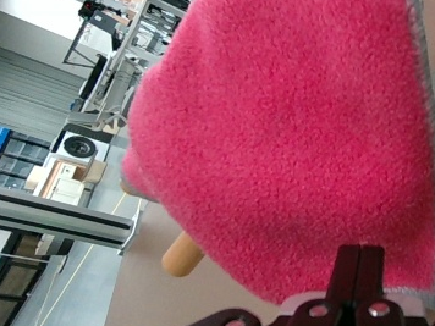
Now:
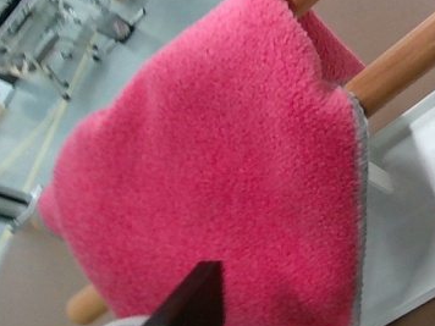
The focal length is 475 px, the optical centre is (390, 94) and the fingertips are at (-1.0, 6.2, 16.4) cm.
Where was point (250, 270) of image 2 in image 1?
[324, 179]
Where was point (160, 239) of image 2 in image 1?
[232, 163]
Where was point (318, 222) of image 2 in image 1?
[383, 108]
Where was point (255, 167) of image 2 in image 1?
[312, 70]
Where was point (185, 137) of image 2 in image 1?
[240, 56]
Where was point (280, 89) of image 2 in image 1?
out of view
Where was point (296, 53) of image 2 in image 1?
out of view
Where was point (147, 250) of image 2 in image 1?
[221, 176]
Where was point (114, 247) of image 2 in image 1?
[190, 177]
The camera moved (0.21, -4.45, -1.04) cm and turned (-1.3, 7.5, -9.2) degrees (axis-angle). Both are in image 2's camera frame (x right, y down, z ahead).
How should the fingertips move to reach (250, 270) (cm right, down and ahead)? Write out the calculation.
In image 1: (324, 179)
Lens distortion: small
With the camera's turn undone = (324, 179) rotated by (1.3, -7.5, 9.2) degrees = (247, 153)
Parallax in y = 153 - 270 = -117 px
Pixels from centre = 153 - 94 = 59 px
Depth = (focal length · move down - pixels from centre · move ahead) / parallax = (475 · (-4.45) - 59 · (-1.04)) / (-117) = (-2113.75 - (-61.36)) / (-117) = -2052.39 / (-117) = 17.5 cm
Right of the camera = (x - centre x) · depth / focal length = (250 - 390) · 17.5 / 475 = -5.2 cm
Down from the camera = (y - centre y) · depth / focal length = (270 - 94) · 17.5 / 475 = 6.5 cm
From the fingertips = (right, down, depth) - fingertips = (-5.2, 6.5, 17.5) - (-1.0, 6.2, 16.4) = (-4.2, 0.3, 1.1) cm
Is that point where the fingertips would close? maybe
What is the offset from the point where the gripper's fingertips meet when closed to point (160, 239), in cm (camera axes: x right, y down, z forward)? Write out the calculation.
In image 1: (232, 163)
Lens distortion: small
With the camera's turn undone = (232, 163) rotated by (1.3, -7.5, 9.2) degrees = (151, 123)
Parallax in y = 123 - 239 = -116 px
Pixels from centre = 123 - 94 = 29 px
Depth = (focal length · move down - pixels from centre · move ahead) / parallax = (475 · (-4.45) - 29 · (-1.04)) / (-116) = (-2113.75 - (-30.16)) / (-116) = -2083.59 / (-116) = 18.0 cm
Right of the camera = (x - centre x) · depth / focal length = (160 - 390) · 18.0 / 475 = -8.7 cm
Down from the camera = (y - centre y) · depth / focal length = (239 - 94) · 18.0 / 475 = 5.5 cm
From the fingertips = (right, down, depth) - fingertips = (-8.7, 5.5, 18.0) - (-1.0, 6.2, 16.4) = (-7.7, -0.7, 1.6) cm
Is that point where the fingertips would close? no
